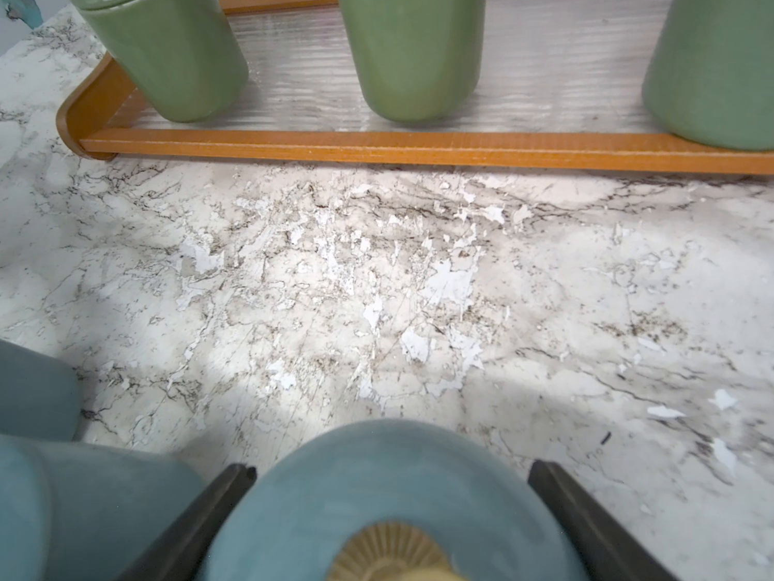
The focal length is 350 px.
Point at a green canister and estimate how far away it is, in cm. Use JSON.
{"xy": [413, 22], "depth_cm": 16.1}
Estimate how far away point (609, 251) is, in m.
0.17
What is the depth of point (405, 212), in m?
0.20
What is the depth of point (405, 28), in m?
0.16
